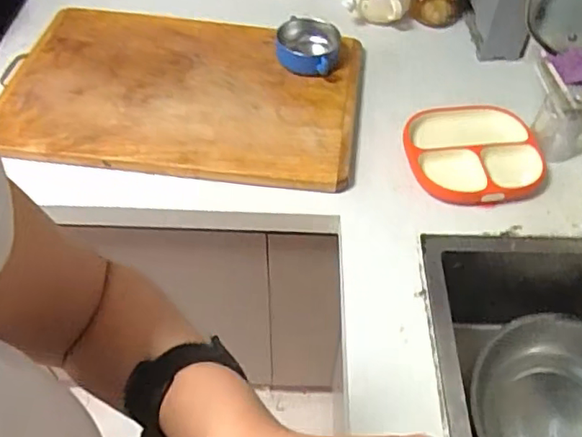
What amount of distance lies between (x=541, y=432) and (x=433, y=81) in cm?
64.1

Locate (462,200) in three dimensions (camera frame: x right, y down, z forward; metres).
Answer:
(0.247, -0.026, 0.799)

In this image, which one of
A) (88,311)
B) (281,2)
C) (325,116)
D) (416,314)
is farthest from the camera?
(281,2)

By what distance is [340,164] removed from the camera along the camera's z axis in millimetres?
816

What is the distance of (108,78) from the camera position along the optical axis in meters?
0.938

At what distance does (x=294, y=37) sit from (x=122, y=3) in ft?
1.701

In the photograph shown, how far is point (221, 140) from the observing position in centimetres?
84.4

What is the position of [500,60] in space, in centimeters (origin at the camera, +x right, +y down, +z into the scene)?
(40.0, -30.3, 104.7)

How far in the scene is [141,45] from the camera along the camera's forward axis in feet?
3.278

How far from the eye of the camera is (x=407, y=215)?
0.796 meters

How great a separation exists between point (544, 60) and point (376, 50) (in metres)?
0.317

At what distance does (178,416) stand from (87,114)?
0.690 meters

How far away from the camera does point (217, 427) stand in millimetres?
276

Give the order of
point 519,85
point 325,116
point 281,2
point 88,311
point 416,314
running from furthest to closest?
1. point 281,2
2. point 519,85
3. point 325,116
4. point 416,314
5. point 88,311

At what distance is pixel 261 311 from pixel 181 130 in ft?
0.961

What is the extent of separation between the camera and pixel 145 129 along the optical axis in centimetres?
86.5

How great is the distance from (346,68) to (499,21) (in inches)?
12.43

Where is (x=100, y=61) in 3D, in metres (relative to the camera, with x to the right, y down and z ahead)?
(-0.317, -0.262, 0.966)

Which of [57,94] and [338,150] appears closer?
[338,150]

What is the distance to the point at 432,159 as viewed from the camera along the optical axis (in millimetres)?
830

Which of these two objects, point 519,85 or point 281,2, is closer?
point 519,85

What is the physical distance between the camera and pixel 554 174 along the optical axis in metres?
0.862
